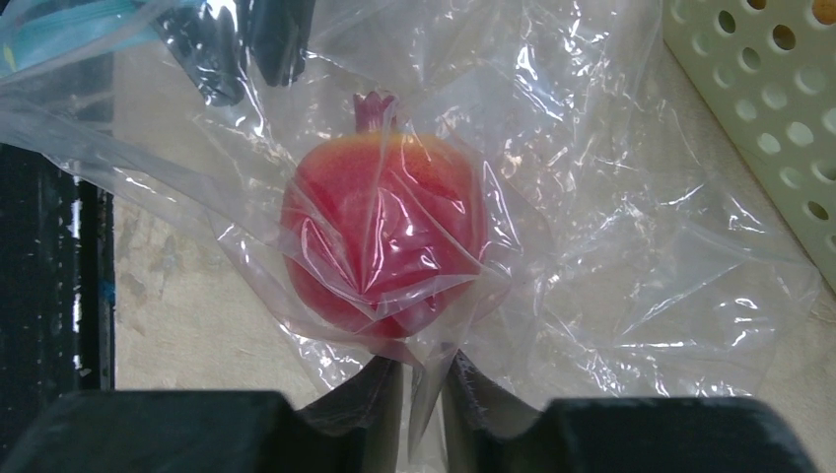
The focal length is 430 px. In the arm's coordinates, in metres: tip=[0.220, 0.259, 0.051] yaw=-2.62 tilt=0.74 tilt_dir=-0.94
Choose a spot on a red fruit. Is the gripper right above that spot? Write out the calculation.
Red fruit: at (384, 206)
Going straight down, the gripper lands at: (428, 322)
Gap right in the picture ~ -0.007 m
Gap up in the picture ~ 0.046 m
Picture right, in the arm's axes = (cos(yaw), sin(yaw)) = (cos(-2.62), sin(-2.62)) = (-0.867, -0.498)
Picture up, in the arm's axes = (-sin(yaw), cos(yaw)) = (0.498, -0.867)
Move = gap right * picture right + gap up * picture up = -0.007 * (-0.867, -0.498) + 0.046 * (0.498, -0.867) = (0.029, -0.036) m
Goal = tip + move = (0.220, 0.259) + (0.029, -0.036) = (0.249, 0.223) m
Distance to move = sqrt(0.029**2 + (-0.036)**2) = 0.046 m
Lined up (within 0.02 m)? 0.046 >= 0.02, so no
